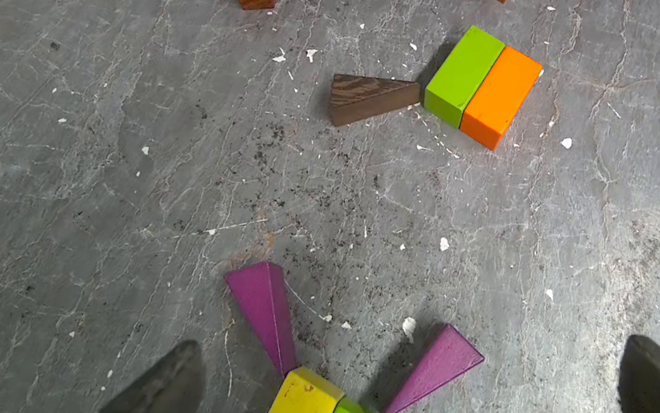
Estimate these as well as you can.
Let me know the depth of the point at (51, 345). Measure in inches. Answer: 12.0in.
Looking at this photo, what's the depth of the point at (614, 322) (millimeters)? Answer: 242mm.
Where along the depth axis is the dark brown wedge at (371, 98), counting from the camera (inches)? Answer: 10.8in.
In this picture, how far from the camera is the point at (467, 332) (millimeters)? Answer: 258mm.
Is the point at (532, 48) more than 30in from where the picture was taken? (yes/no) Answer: No.
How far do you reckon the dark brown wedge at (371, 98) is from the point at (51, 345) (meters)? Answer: 0.237m.
